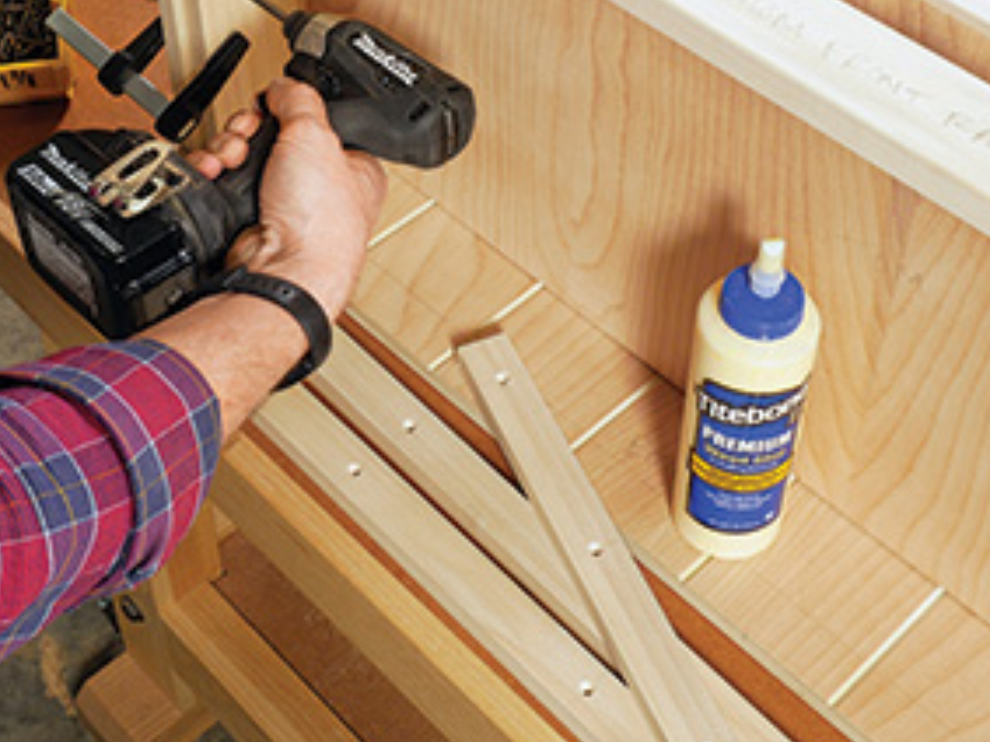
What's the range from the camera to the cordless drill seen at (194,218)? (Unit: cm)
about 137.2cm

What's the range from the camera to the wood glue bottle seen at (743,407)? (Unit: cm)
about 128.4cm

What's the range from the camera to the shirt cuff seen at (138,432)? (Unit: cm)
about 125.5cm

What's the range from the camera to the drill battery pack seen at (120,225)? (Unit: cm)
about 137.1cm

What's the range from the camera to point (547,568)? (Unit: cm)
about 135.4cm

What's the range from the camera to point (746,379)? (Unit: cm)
about 127.1cm

